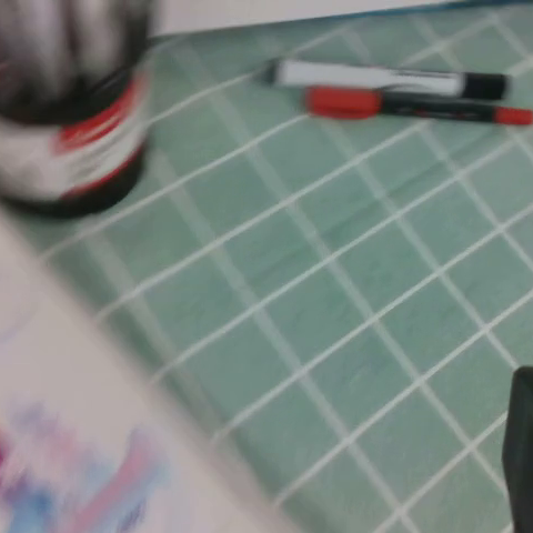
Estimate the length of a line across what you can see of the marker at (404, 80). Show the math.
True size ≈ 13.7 cm
Edges: (270, 71), (506, 87)
Apparent size = √((506 − 270)² + (87 − 71)²) = 237 px
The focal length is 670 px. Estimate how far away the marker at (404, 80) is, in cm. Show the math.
Distance from the camera = focal length × true size ÷ apparent size = 670 × 13.7 ÷ 237 = 38.7 cm
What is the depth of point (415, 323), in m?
0.341
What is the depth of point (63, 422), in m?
0.289
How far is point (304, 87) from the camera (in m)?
0.376
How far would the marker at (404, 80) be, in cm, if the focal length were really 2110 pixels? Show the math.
Distance from the camera = focal length × true size ÷ apparent size = 2110 × 13.7 ÷ 237 = 122.0 cm
